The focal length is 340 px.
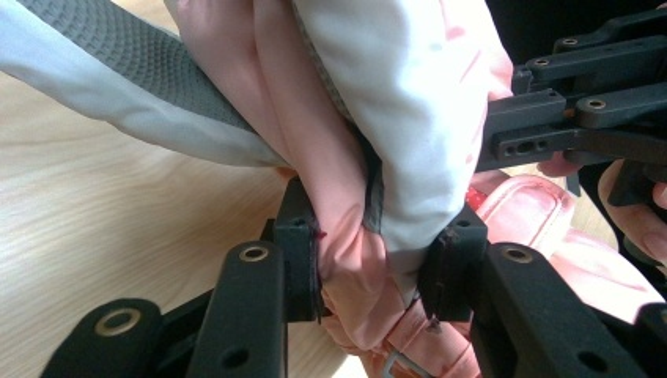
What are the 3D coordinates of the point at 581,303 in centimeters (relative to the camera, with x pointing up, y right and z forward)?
(-2.0, 4.3, 5.8)

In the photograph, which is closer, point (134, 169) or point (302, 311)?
point (302, 311)

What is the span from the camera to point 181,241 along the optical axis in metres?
0.17

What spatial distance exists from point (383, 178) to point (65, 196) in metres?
0.15

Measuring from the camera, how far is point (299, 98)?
0.07 m

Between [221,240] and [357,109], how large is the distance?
5.22 inches

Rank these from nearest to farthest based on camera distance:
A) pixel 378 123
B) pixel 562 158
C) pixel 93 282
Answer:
pixel 378 123, pixel 562 158, pixel 93 282

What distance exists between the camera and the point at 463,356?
0.09m

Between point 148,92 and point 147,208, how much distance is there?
0.339 feet

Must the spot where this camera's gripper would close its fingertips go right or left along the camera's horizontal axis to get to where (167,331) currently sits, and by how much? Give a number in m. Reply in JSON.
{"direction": "left", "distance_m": 0.040}

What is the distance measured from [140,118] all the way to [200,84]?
0.02 m

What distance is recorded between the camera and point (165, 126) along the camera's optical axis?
0.268ft

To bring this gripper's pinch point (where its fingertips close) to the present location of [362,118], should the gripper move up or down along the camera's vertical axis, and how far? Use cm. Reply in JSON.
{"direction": "up", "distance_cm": 2.1}

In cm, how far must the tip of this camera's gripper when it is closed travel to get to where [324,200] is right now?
3.4

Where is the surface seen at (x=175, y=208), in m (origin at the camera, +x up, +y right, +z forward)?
(-0.010, -0.079, 0.170)

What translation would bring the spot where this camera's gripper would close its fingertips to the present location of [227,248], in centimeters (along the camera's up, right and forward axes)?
(-2.3, -6.4, 6.2)

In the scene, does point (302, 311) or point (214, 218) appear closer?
point (302, 311)

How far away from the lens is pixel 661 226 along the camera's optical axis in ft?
0.40

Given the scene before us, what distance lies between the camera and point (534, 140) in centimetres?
10.8

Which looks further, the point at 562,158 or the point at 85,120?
the point at 85,120

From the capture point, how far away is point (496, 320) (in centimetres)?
7.1

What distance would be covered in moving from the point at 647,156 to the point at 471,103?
6.6cm

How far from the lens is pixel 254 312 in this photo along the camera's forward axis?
0.186ft

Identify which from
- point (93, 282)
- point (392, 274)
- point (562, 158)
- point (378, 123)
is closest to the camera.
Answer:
point (378, 123)

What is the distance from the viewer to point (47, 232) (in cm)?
14.2

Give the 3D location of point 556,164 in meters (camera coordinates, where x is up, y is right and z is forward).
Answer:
(0.009, 0.082, 0.125)
